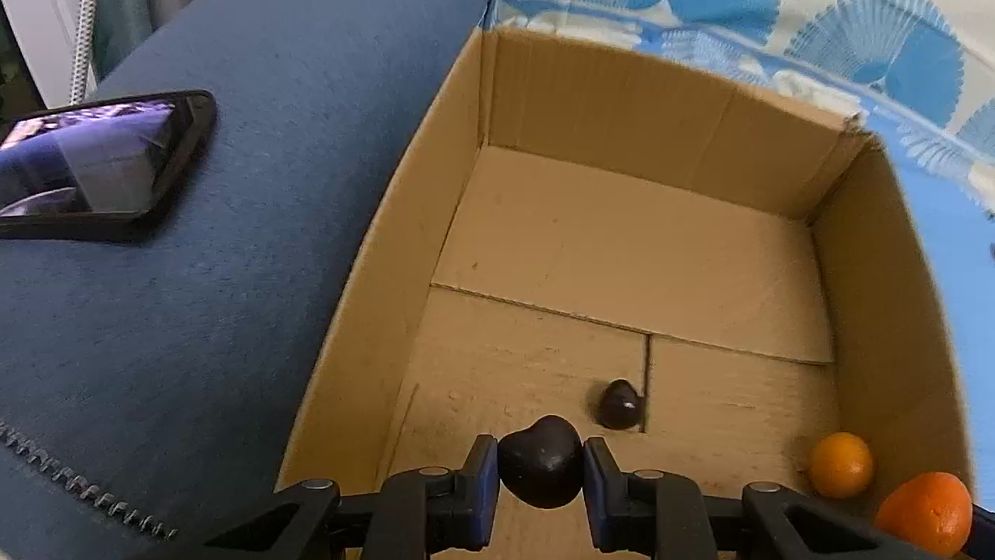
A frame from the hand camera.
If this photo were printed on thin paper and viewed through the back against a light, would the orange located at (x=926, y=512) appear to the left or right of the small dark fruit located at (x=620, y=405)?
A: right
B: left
B
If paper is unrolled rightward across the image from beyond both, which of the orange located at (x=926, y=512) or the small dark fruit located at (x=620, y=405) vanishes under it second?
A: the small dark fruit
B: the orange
B
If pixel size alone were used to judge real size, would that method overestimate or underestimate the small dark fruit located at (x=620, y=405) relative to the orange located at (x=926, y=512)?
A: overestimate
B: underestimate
B
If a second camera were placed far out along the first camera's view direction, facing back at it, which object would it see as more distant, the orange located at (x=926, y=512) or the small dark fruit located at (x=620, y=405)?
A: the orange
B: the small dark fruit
A
